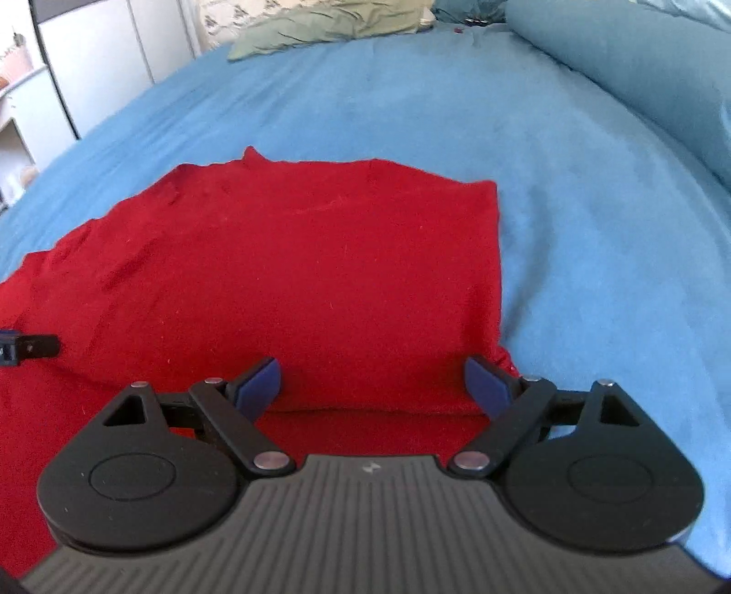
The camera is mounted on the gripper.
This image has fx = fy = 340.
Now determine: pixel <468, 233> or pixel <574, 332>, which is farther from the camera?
Pixel <468, 233>.
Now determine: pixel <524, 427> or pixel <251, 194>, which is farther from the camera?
Pixel <251, 194>.
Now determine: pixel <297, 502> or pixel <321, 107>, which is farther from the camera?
Pixel <321, 107>.
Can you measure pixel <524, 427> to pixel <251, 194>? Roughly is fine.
About 199 mm.
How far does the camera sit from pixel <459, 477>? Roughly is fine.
About 56 mm.
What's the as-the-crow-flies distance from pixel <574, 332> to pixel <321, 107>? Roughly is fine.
About 344 mm.
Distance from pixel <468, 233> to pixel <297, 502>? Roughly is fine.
About 136 mm.
